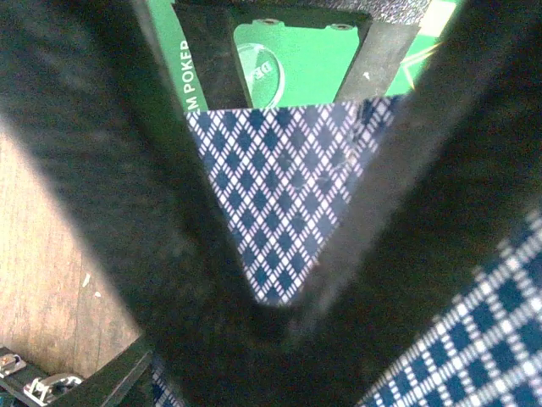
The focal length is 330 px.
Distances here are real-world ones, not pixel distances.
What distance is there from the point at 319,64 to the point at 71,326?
0.352 metres

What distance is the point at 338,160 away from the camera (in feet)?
0.163

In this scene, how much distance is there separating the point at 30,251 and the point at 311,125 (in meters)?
0.415

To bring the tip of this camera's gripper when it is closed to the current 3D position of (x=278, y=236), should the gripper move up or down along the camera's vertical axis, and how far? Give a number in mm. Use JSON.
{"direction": "up", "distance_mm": 30}

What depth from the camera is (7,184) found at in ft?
1.205

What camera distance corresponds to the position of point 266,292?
5.6 centimetres

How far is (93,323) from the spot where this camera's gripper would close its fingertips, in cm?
31.2

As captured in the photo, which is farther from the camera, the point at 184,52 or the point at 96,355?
the point at 96,355

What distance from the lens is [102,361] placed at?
33.0cm

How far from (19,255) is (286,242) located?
425 millimetres

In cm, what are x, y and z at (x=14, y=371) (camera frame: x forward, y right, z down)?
(32.6, -25.8, 16.4)

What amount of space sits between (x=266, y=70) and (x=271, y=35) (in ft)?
0.099

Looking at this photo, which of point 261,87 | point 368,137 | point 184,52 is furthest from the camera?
point 184,52

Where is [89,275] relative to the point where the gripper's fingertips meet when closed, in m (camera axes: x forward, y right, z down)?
(0.239, -0.188, 0.035)

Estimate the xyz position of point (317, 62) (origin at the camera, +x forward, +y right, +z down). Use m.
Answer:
(0.258, 0.033, -0.112)

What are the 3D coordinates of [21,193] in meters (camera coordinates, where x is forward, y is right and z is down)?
(0.361, -0.279, -0.014)

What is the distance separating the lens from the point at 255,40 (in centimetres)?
27.3

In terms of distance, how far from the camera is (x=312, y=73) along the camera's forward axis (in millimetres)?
260

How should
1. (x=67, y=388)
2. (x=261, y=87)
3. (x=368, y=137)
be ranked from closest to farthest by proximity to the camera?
(x=368, y=137), (x=261, y=87), (x=67, y=388)

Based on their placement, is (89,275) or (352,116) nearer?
(352,116)

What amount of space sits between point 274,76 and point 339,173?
9.41 inches

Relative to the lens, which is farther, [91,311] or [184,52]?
[91,311]

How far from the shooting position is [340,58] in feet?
0.831

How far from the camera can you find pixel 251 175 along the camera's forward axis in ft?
0.179

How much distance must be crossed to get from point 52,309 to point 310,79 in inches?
13.77

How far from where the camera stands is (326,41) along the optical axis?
256mm

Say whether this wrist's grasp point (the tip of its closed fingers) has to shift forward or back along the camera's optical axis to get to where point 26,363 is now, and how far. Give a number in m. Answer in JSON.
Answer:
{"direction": "forward", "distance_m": 0.250}
